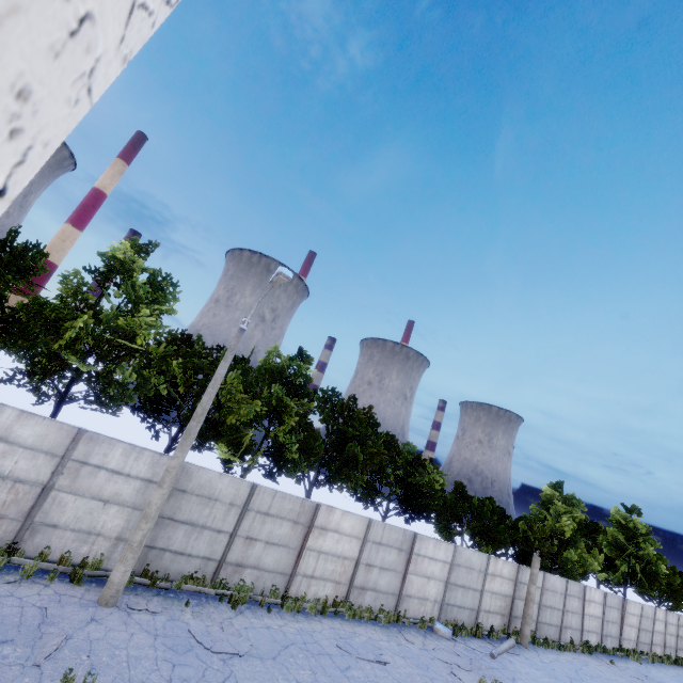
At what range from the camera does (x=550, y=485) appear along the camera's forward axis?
30.1 meters

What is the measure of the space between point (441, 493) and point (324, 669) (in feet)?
50.2

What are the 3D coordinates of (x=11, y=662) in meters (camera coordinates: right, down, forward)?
(-6.40, 6.21, 6.61)

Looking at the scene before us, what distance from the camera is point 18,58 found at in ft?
1.39

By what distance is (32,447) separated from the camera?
33.3 feet

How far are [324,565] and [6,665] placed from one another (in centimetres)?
1036

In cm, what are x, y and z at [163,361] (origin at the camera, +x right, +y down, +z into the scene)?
(-838, 93, 1611)

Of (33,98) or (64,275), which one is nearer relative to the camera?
(33,98)

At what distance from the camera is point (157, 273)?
15.7 meters

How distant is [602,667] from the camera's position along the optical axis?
20.6 meters

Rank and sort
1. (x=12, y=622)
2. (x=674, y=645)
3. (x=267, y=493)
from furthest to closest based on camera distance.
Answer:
(x=674, y=645)
(x=267, y=493)
(x=12, y=622)

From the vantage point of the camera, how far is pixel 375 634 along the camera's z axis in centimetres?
1359

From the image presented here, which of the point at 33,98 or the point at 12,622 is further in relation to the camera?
the point at 12,622

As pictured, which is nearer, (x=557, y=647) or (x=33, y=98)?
(x=33, y=98)

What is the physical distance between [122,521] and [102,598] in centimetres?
228

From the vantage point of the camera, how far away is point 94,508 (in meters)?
10.8

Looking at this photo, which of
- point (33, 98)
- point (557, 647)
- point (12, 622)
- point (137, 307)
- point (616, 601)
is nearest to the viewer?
point (33, 98)

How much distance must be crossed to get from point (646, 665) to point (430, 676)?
26.2m

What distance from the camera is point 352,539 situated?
1530 cm

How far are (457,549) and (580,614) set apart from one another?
46.4ft

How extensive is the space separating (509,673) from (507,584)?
608 cm

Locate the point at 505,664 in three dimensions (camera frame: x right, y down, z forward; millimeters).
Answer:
(7480, 14741, 15594)

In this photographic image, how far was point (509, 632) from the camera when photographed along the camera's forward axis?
1994 centimetres
